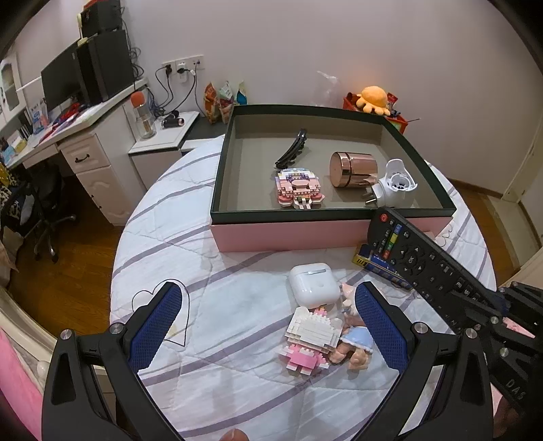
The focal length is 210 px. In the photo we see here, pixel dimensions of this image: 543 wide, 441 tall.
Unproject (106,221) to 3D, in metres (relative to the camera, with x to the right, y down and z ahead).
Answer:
(-1.107, -0.016, 1.136)

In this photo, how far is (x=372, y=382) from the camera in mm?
126

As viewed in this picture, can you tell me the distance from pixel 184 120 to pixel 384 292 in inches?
46.24

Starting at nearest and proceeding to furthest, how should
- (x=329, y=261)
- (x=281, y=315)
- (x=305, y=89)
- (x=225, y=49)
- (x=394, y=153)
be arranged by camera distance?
(x=281, y=315), (x=329, y=261), (x=394, y=153), (x=225, y=49), (x=305, y=89)

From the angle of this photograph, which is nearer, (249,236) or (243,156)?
(249,236)

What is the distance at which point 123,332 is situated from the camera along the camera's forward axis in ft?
0.198

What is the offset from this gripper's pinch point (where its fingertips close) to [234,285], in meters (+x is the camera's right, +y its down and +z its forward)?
(-0.029, 0.023, 0.057)

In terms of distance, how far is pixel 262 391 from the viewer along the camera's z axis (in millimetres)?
128

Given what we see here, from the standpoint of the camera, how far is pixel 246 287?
187mm

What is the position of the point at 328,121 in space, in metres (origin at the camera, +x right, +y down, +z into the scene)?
(0.109, -0.179, 0.325)

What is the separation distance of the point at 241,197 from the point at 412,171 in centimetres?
25.8

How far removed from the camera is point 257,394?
0.127 metres

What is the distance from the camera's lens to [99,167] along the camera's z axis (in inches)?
28.42

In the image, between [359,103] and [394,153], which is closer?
[394,153]

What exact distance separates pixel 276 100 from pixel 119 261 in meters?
1.119

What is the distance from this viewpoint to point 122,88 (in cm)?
70.6

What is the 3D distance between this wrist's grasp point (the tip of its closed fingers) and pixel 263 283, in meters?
0.063

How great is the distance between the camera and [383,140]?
32.8cm

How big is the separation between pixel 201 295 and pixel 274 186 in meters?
0.159

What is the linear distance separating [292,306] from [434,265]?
12.5 cm

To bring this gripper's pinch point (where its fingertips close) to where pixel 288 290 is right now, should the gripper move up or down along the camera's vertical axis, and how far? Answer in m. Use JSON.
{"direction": "down", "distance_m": 0.027}

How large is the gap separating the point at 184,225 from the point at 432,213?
0.282m

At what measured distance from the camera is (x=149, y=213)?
239 mm

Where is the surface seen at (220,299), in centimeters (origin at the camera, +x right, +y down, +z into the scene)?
(-4.2, 6.9, 17.9)

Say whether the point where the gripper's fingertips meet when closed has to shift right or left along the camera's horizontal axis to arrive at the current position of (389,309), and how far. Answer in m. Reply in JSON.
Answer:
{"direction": "right", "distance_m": 0.055}

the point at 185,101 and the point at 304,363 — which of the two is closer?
the point at 304,363

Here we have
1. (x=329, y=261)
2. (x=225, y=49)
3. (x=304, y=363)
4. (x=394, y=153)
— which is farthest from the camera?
(x=225, y=49)
